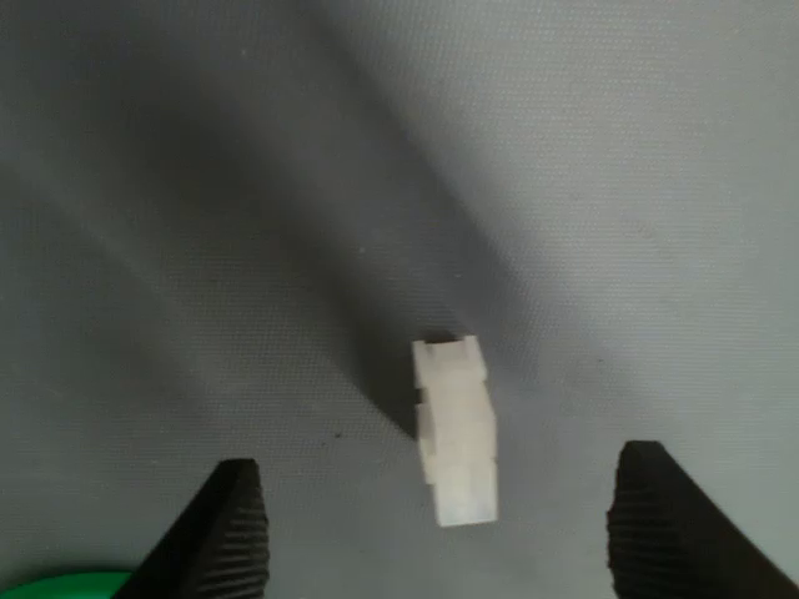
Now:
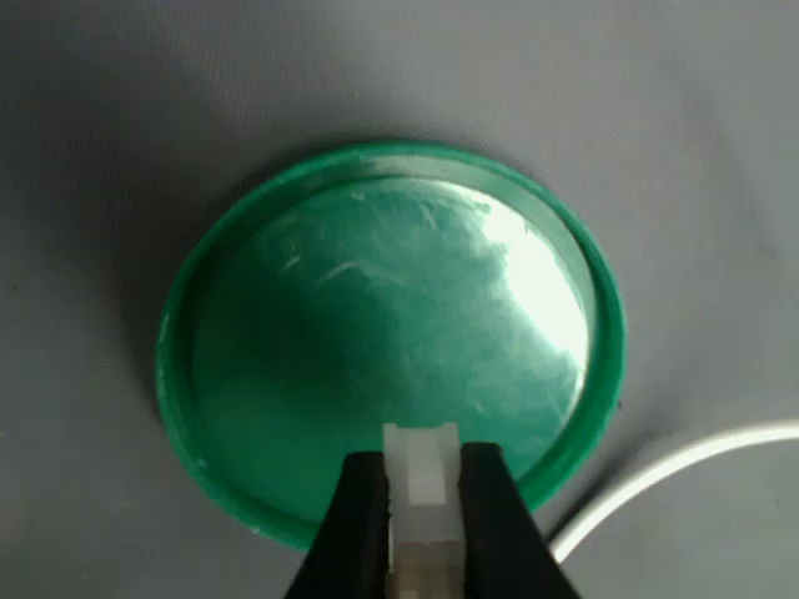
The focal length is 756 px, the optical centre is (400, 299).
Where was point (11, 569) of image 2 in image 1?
out of view
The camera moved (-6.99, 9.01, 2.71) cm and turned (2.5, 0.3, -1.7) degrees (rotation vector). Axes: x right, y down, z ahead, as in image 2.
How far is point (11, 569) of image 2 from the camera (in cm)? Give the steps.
Same point in image 1: out of view, so can't triangulate
Depth ≈ 16.5 cm
